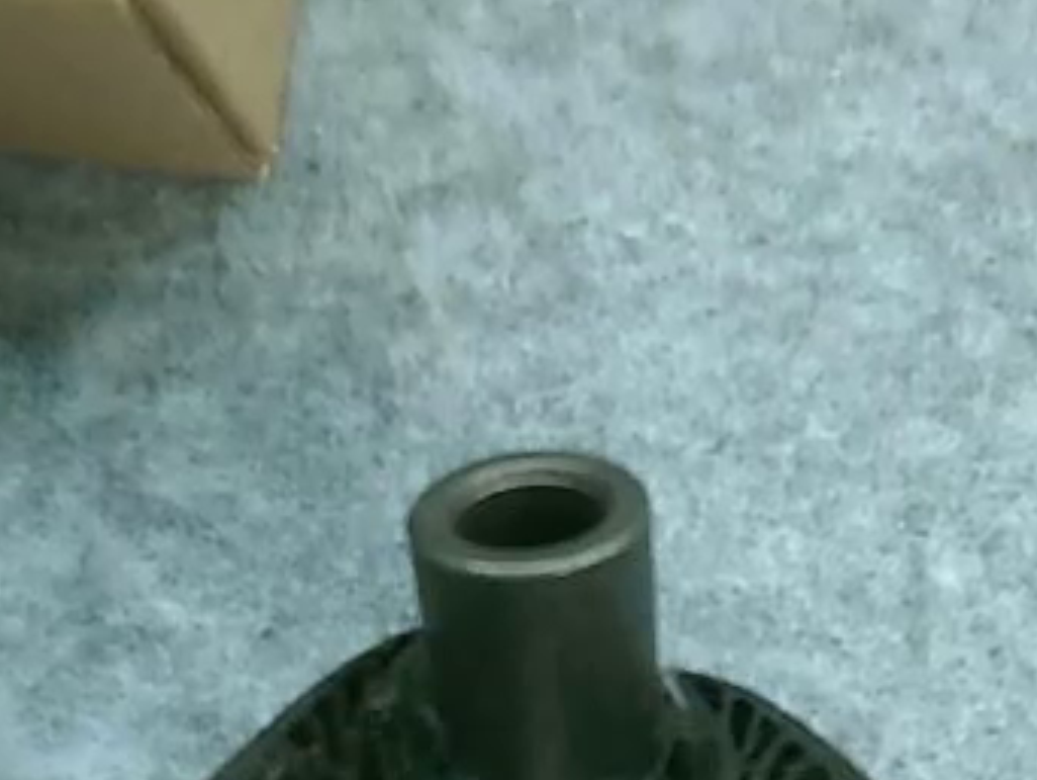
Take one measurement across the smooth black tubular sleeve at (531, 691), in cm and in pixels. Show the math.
Actual size ≈ 1.8 cm
Opposite edges: (430, 702), (662, 677)
Size in the image = √((662 - 430)² + (702 - 677)²) = 233 px
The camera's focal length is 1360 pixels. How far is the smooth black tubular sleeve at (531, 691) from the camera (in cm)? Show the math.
Distance = focal length × actual size / size in the image = 1360 × 1.8 / 233 = 10.5 cm
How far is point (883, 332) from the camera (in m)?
0.17
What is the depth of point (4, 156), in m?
0.17
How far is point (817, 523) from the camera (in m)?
0.17
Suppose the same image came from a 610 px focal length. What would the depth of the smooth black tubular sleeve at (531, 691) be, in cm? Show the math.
Distance = focal length × actual size / size in the image = 610 × 1.8 / 233 = 4.7 cm
